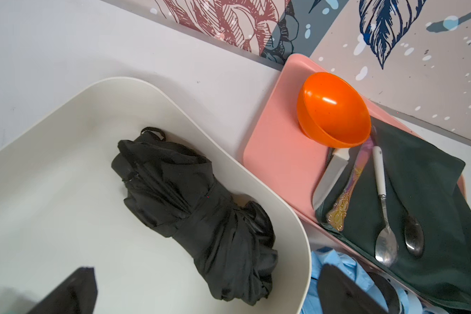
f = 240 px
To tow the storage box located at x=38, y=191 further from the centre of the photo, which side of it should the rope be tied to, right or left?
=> left
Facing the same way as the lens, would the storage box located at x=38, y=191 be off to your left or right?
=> left
